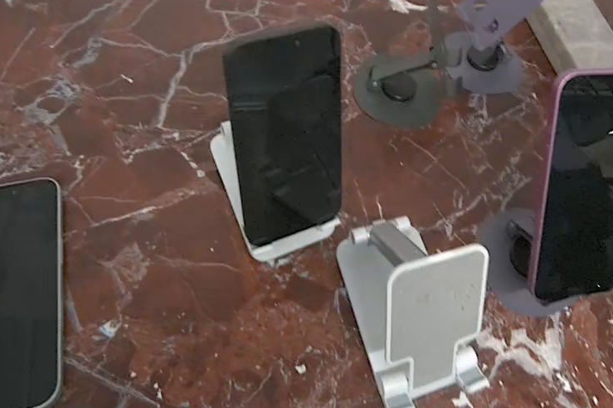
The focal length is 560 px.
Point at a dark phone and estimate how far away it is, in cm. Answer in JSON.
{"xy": [283, 70], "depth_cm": 32.7}
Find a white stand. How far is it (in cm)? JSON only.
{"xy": [415, 295], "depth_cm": 31.8}
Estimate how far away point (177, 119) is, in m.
0.456
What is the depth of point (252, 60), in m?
0.314
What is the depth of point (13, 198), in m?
0.381
